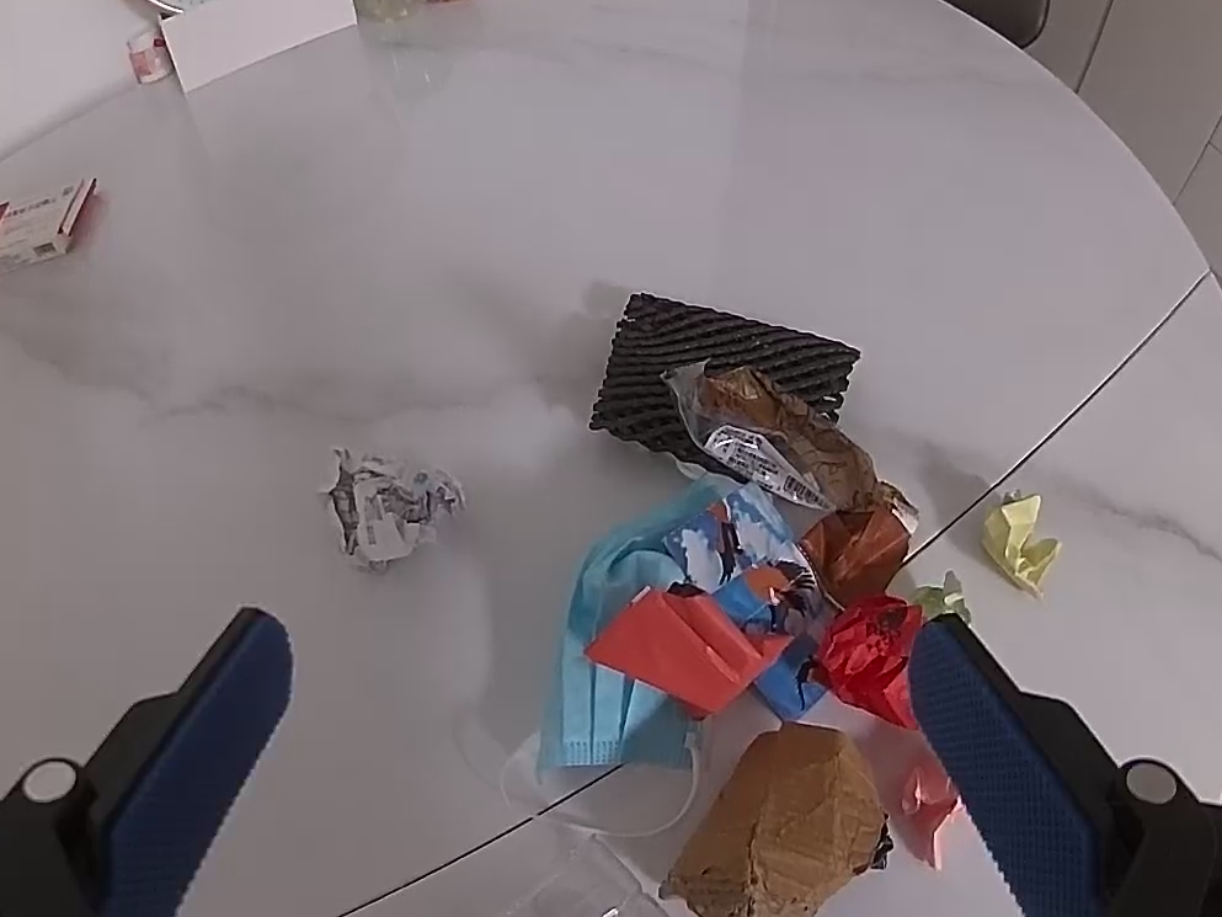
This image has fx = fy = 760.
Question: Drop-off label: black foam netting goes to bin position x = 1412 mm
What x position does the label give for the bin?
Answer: 1412 mm

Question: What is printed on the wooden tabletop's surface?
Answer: It isn't wooden; it's white with a marble look.

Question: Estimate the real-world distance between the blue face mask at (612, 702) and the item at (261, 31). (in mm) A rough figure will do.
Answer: 670 mm.

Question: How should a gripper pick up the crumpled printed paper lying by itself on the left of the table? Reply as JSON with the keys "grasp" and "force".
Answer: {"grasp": "close the fingers on opposite sides of the crumpled paper and lift straight up", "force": "light, since it is soft and easily squashed"}

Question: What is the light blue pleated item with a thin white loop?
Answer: A disposable face mask

